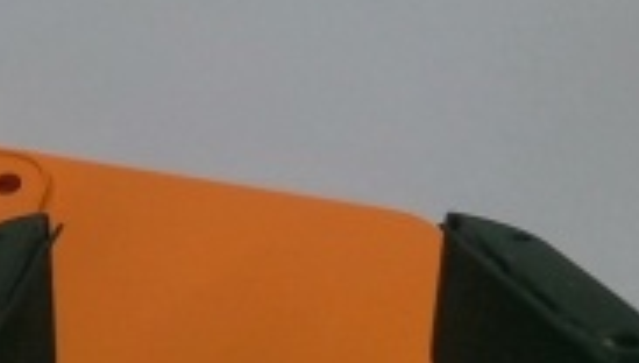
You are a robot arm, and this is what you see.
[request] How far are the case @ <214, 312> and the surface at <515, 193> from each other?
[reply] Roughly 10.2cm
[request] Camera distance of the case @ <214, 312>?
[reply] Roughly 17.7cm
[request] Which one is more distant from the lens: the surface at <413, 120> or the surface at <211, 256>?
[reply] The surface at <413, 120>
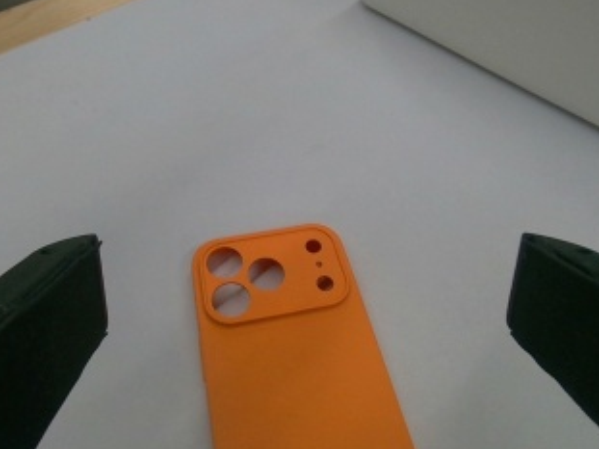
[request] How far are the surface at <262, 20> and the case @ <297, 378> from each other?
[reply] Roughly 27.7cm
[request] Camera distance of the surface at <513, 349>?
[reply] Roughly 19.9cm
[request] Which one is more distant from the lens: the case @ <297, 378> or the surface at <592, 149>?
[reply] The surface at <592, 149>
